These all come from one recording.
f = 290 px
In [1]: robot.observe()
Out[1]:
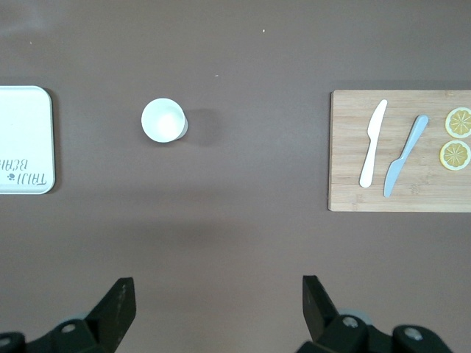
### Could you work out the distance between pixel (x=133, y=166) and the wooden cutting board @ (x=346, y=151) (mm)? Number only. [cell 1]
431

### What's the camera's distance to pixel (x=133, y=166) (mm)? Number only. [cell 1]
586

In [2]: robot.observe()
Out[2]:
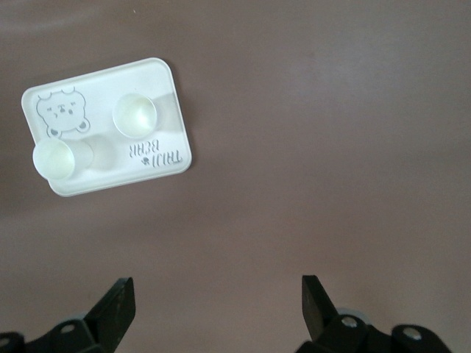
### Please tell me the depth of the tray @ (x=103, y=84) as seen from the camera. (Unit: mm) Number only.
550

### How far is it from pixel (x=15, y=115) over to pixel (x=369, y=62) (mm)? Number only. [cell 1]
725

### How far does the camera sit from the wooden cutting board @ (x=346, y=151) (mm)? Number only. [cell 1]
558

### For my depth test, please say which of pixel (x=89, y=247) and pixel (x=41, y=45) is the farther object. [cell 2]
pixel (x=89, y=247)

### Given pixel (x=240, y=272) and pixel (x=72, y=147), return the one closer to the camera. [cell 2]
pixel (x=72, y=147)

